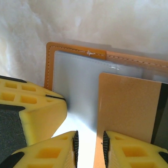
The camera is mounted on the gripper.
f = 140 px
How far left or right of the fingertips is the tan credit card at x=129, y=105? About 2.1 cm to the right.
